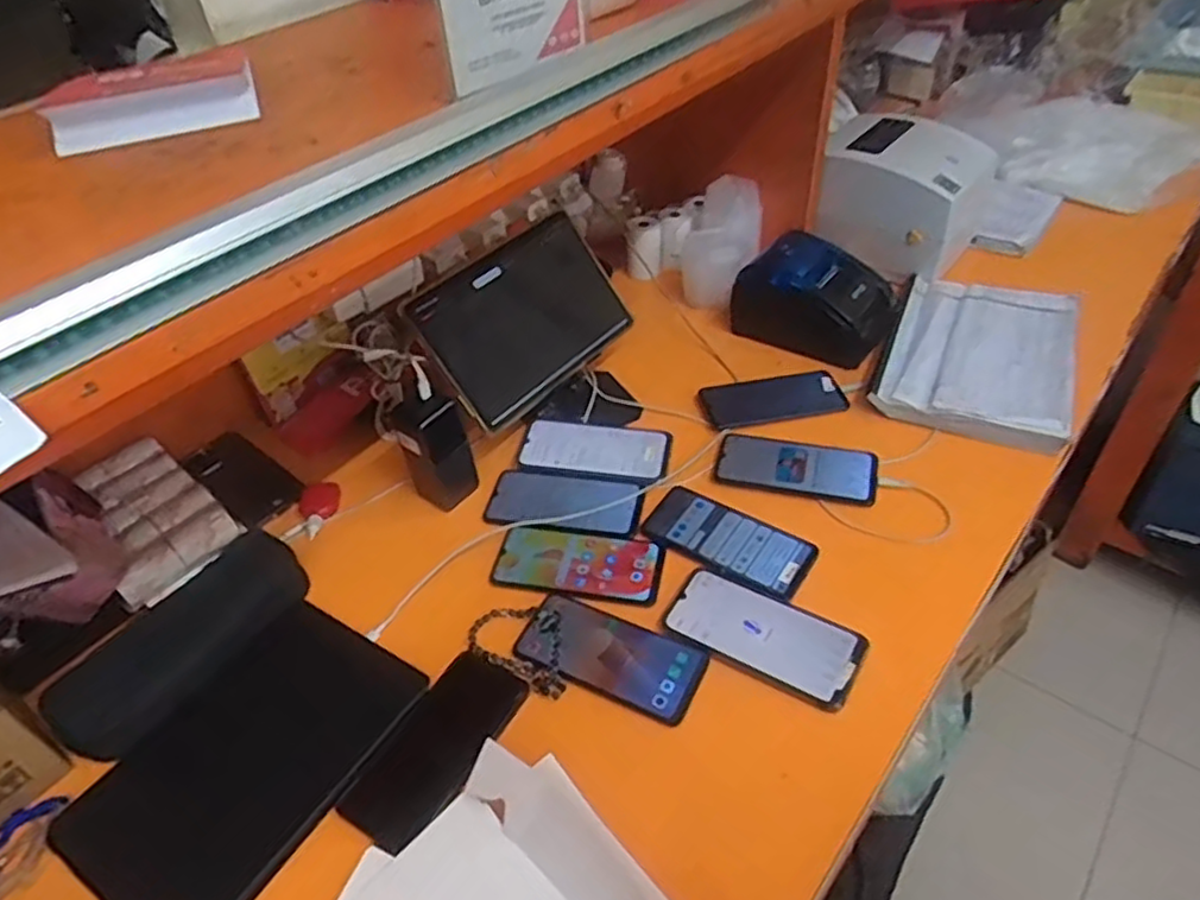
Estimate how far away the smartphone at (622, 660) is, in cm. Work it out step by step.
Edges: (529, 619), (694, 695)
Actual size parallel to the image plane ≈ 16.2 cm
Apparent size = √((694 - 529)² + (695 - 619)²) = 182 px
Focal length ≈ 760 px
Depth = focal length × actual size / apparent size = 760 × 16.2 / 182 = 67.6 cm
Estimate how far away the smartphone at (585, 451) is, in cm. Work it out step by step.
Edges: (523, 440), (668, 459)
Actual size parallel to the image plane ≈ 16.4 cm
Apparent size = √((668 - 523)² + (459 - 440)²) = 146 px
Depth = focal length × actual size / apparent size = 760 × 16.4 / 146 = 85.4 cm
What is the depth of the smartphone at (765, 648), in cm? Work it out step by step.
Edges: (680, 592), (855, 677)
Actual size parallel to the image plane ≈ 17.4 cm
Apparent size = √((855 - 680)² + (677 - 592)²) = 195 px
Depth = focal length × actual size / apparent size = 760 × 17.4 / 195 = 67.8 cm
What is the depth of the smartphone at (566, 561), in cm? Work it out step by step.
Edges: (497, 556), (660, 576)
Actual size parallel to the image plane ≈ 16.3 cm
Apparent size = √((660 - 497)² + (576 - 556)²) = 164 px
Depth = focal length × actual size / apparent size = 760 × 16.3 / 164 = 75.5 cm
